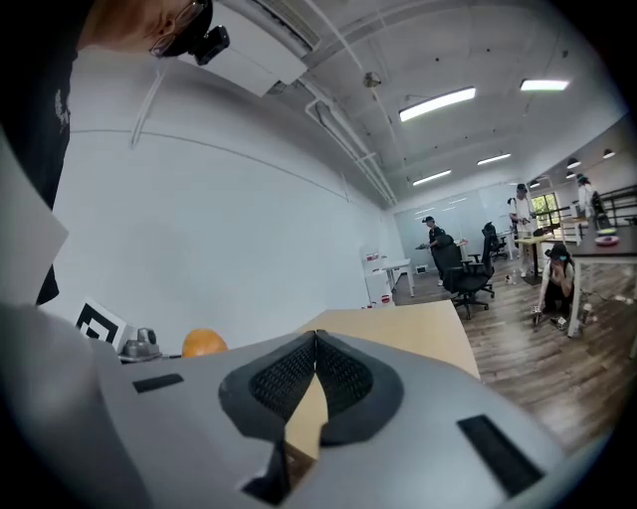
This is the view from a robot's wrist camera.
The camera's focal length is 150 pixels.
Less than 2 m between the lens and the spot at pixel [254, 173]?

yes

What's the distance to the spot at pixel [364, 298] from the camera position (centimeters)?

205.3 cm

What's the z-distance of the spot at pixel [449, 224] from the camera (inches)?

146.8 in

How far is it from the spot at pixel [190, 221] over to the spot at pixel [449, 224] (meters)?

5.696 m

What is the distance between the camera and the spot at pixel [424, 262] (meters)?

4.288 m

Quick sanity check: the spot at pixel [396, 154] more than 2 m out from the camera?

yes

